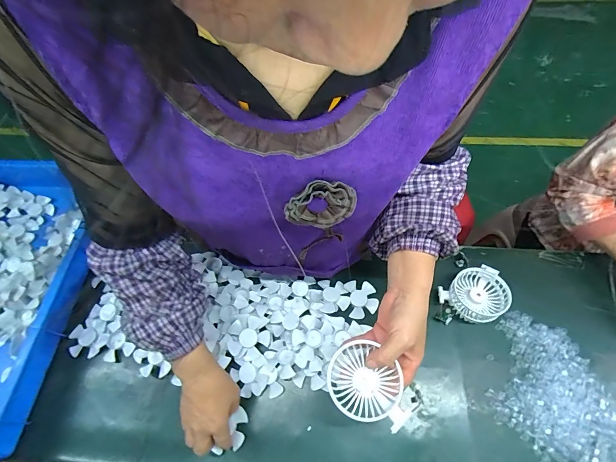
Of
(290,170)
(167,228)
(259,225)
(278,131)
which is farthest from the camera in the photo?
(167,228)

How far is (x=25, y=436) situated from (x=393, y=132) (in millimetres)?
724

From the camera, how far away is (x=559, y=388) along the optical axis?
1.654ft

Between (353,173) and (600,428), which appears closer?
(353,173)

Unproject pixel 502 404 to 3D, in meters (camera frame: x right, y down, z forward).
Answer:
(0.312, 0.278, 0.505)

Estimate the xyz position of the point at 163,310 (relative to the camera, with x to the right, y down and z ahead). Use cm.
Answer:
(-17.8, 9.8, 39.0)

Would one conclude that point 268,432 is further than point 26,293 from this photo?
No

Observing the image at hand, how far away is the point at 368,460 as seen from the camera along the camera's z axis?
1.571ft

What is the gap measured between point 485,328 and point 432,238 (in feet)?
0.903

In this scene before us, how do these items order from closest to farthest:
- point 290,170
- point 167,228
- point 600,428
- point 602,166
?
point 290,170, point 167,228, point 600,428, point 602,166

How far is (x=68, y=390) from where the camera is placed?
56.0cm

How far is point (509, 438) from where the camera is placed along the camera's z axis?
0.484 meters

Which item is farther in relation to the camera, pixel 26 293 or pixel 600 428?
pixel 26 293

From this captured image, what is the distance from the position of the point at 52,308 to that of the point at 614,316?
1012 millimetres

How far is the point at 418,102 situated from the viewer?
0.250 metres

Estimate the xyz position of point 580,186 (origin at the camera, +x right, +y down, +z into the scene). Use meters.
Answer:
(0.507, -0.083, 0.587)

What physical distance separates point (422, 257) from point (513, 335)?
0.298 meters

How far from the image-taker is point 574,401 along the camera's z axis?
19.44 inches

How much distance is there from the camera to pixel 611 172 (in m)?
0.552

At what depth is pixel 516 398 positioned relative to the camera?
506mm

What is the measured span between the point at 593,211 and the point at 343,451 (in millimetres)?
609

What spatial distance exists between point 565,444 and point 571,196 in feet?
1.391

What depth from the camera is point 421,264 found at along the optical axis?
407 millimetres
